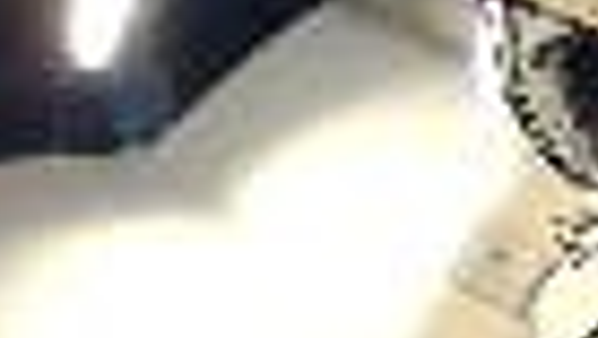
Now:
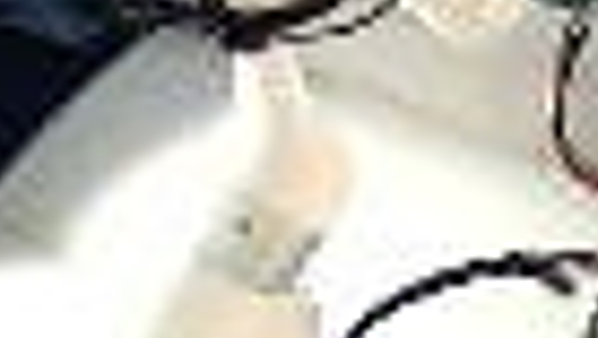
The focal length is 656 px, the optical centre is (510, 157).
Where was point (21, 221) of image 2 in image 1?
[187, 178]
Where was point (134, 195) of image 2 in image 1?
[300, 159]
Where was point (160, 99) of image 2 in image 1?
[329, 70]
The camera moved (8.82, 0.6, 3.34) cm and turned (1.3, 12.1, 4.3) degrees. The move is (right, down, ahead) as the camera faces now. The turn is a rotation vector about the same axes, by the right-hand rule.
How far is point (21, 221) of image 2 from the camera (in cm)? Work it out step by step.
In image 1: (187, 178)
Lens distortion: too large to triangulate
Depth ≈ 234.0 cm
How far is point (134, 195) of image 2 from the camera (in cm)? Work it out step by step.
In image 1: (300, 159)
Lens distortion: too large to triangulate
Depth ≈ 252.4 cm
